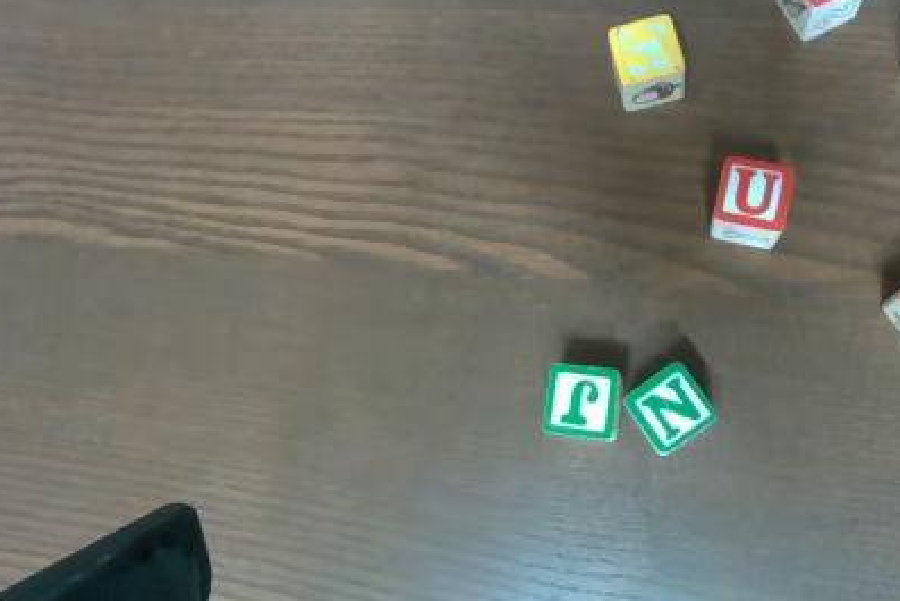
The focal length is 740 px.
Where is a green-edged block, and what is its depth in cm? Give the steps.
Pixel: (669, 404)
Edge pixels: (650, 378), (690, 436)
Size in the image = sqrt((690 - 650)^2 + (436 - 378)^2) = 70 px
Real size: about 2.9 cm
Distance from the camera = focal length * real size / size in the image = 740 * 2.9 / 70 = 30.7 cm
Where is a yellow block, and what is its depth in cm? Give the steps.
Pixel: (644, 39)
Edge pixels: (616, 57), (679, 41)
Size in the image = sqrt((679 - 616)^2 + (57 - 41)^2) = 65 px
Real size: about 3.0 cm
Distance from the camera = focal length * real size / size in the image = 740 * 3.0 / 65 = 34.2 cm
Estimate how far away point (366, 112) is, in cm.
39.2
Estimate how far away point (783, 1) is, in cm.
36.1
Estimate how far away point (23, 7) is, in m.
0.441
